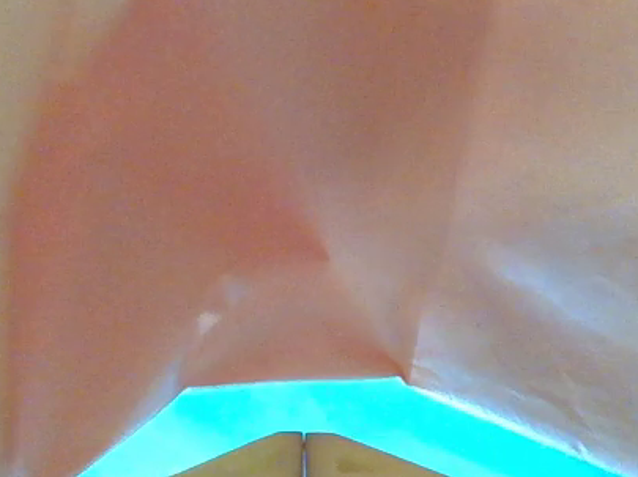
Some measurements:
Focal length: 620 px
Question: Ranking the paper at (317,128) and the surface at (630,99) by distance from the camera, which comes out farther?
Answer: paper at (317,128)

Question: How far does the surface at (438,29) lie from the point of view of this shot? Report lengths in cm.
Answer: 11.5

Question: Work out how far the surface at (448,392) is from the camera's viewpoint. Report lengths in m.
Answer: 0.145

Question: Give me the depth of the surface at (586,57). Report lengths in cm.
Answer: 10.5

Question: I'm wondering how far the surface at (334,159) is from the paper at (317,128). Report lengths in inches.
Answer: 0.3

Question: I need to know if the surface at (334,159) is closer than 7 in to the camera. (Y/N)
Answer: Y

